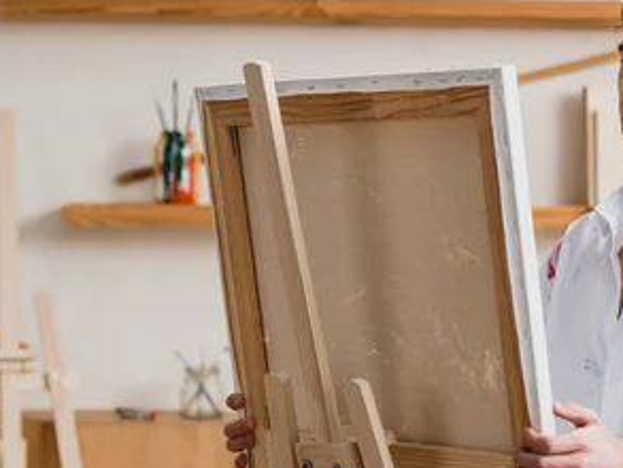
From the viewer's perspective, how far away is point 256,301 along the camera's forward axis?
2089 mm

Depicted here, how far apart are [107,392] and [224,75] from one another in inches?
32.8

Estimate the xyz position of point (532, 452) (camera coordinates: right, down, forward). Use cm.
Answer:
(23, 23, 166)

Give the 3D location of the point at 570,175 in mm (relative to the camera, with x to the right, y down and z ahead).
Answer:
(634, -144, 3885)

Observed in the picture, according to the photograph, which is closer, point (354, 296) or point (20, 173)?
point (354, 296)

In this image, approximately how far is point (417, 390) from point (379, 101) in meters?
0.34

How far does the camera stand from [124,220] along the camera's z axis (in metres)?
3.82

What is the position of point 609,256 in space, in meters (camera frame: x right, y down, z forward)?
(0.40, 0.03, 2.14)

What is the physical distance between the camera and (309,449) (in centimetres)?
189

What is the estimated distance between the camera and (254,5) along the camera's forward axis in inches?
152

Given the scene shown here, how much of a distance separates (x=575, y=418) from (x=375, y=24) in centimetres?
235

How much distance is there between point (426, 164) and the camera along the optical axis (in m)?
1.75

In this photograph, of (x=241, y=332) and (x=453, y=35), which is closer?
(x=241, y=332)

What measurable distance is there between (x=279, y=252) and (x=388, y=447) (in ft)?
0.85

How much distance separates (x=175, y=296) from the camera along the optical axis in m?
3.98

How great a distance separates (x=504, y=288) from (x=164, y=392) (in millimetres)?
2407

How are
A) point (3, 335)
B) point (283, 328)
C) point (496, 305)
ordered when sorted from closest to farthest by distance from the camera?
point (496, 305) < point (283, 328) < point (3, 335)

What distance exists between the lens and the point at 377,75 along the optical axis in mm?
1777

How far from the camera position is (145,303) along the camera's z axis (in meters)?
3.98

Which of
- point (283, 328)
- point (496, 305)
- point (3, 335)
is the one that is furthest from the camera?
point (3, 335)

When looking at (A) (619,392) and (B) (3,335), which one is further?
(B) (3,335)

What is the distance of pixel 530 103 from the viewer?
3891 millimetres

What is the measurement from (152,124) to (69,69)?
245mm
